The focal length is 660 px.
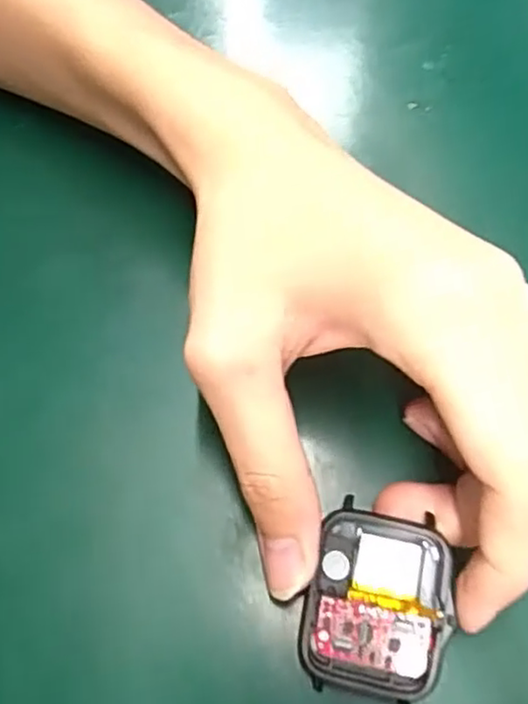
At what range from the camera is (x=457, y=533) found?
0.615 feet

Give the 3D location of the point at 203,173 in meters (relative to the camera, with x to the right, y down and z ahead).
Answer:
(-0.019, -0.056, 0.200)

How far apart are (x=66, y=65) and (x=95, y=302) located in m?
0.086

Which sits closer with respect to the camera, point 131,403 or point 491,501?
point 491,501

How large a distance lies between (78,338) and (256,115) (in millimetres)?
98

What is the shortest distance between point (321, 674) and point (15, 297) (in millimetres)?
159

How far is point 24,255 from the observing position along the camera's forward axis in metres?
0.245

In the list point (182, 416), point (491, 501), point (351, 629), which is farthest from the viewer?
point (182, 416)

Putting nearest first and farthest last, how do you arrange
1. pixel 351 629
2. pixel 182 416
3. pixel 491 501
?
1. pixel 491 501
2. pixel 351 629
3. pixel 182 416

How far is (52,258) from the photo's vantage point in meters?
0.243

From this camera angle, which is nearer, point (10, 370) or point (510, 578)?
point (510, 578)

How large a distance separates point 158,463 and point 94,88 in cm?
13.3

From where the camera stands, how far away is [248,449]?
0.587 feet

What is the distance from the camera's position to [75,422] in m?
0.216

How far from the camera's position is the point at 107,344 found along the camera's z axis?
22.8cm

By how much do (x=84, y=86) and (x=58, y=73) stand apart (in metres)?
0.014

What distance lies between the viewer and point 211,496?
204 millimetres

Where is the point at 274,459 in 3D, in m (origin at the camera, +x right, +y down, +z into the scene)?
(0.003, 0.028, 0.179)

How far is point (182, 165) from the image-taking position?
0.679ft

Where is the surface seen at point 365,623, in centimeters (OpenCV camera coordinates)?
(2.8, 7.3, 18.6)

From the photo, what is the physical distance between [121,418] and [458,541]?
0.108 meters

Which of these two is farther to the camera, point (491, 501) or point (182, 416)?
point (182, 416)

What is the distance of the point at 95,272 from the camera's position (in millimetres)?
238
